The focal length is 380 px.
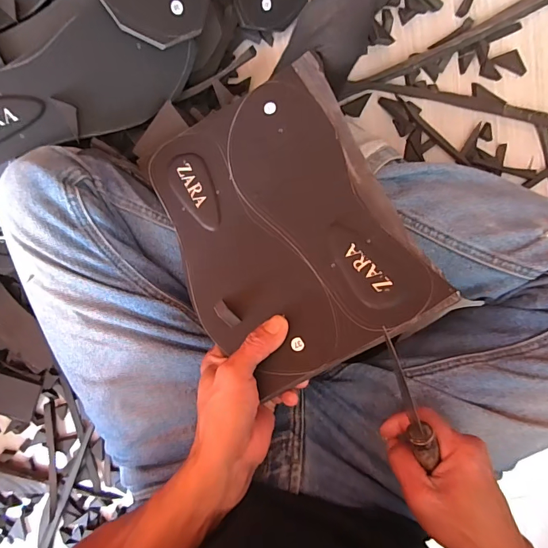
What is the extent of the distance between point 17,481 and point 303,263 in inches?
19.08

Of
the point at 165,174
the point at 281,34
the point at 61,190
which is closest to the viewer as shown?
the point at 61,190

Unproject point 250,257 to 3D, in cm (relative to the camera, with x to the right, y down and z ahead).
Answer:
(-2.2, -1.4, 33.2)

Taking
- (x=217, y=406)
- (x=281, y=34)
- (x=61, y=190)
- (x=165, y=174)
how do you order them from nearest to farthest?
(x=217, y=406) → (x=61, y=190) → (x=165, y=174) → (x=281, y=34)

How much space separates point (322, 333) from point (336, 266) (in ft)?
0.19

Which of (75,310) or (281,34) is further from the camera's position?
(281,34)

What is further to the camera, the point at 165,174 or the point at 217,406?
the point at 165,174

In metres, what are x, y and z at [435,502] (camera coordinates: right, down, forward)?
(0.116, 0.166, 0.285)

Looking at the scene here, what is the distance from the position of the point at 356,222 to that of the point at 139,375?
24.3 cm

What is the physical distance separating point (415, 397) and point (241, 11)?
0.43m

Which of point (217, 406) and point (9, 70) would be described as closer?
point (217, 406)

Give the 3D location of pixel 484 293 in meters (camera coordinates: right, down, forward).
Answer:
(0.198, 0.019, 0.379)

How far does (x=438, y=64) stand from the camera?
468 mm

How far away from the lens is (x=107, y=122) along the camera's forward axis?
14.44 inches

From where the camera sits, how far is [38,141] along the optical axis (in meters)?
0.34

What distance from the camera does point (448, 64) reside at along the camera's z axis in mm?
471

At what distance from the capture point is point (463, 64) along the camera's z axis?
0.47m

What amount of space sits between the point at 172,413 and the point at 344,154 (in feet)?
0.94

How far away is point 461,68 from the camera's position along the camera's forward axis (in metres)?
0.47

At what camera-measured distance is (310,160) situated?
347 millimetres

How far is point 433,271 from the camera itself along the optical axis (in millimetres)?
306

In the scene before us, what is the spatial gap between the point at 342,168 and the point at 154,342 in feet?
0.76

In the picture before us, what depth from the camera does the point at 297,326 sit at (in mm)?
308
